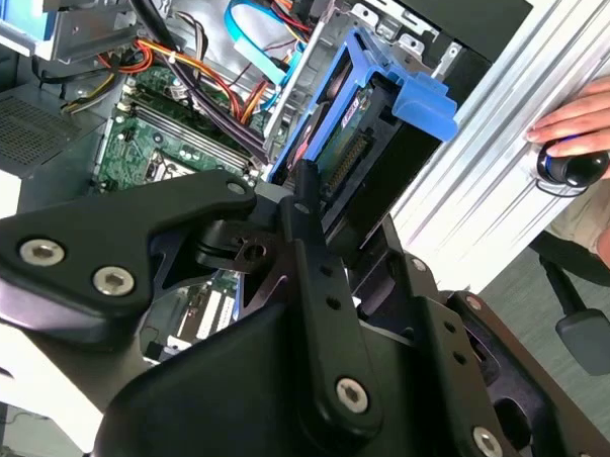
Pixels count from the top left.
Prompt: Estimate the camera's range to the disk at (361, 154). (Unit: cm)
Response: 12.7 cm

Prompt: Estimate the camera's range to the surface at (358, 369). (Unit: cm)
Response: 7.1 cm

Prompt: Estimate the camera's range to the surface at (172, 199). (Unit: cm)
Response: 9.3 cm

